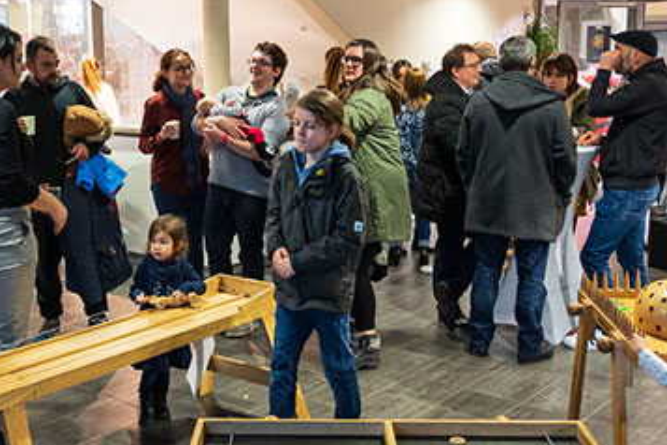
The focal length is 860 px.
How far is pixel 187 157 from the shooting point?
181 inches

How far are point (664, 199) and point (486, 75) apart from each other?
4401 mm

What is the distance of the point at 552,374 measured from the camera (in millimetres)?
4335

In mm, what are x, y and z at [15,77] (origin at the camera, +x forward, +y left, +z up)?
(2970, 1139, 519)

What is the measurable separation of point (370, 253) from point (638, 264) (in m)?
1.74

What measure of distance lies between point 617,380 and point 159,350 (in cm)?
156

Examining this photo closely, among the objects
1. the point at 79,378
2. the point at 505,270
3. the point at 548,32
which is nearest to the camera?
the point at 79,378

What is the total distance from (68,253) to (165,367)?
0.91m

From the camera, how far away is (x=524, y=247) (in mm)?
4456

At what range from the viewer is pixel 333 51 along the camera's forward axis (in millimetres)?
4798

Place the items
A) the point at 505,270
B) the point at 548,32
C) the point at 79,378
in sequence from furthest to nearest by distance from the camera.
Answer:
1. the point at 548,32
2. the point at 505,270
3. the point at 79,378

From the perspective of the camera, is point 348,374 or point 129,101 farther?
point 129,101

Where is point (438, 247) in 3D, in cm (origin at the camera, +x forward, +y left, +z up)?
(503, -60, -14)

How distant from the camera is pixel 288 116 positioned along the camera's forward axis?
4.30 meters

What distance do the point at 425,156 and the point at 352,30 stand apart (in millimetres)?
4698

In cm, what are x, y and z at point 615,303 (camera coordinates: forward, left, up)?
(297, -94, -27)

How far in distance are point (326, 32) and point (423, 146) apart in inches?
191

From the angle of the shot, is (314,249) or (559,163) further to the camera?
(559,163)

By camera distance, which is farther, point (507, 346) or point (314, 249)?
point (507, 346)

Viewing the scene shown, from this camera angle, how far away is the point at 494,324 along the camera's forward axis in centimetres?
471

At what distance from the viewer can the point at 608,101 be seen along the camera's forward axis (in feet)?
15.3

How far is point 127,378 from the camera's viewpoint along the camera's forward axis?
4160 millimetres

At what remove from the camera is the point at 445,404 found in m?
3.90
